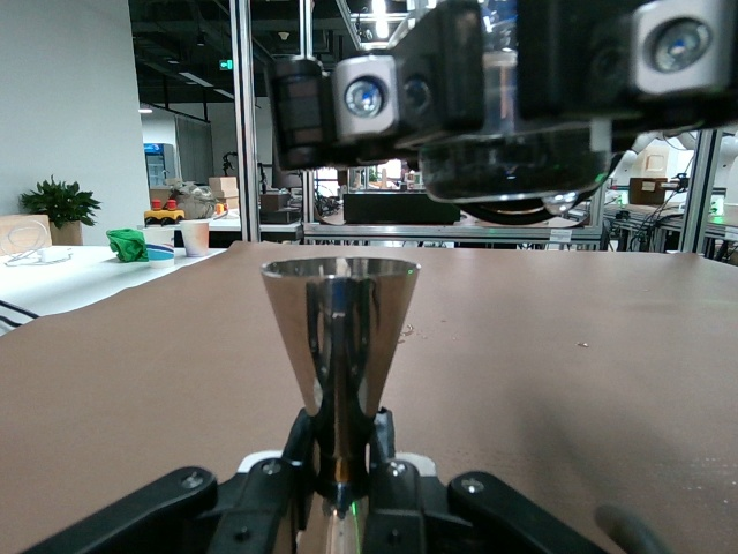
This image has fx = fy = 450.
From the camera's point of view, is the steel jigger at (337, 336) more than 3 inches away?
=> Yep.
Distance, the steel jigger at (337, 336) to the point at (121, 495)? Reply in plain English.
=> The point at (121, 495) lies at a distance from the steel jigger at (337, 336) of about 9.2 inches.
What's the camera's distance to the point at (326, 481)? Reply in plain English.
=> The point at (326, 481) is at a depth of 5.3 inches.
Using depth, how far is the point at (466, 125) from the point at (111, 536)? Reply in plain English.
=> The real-world distance between the point at (466, 125) and the point at (111, 536) is approximately 4.6 inches.
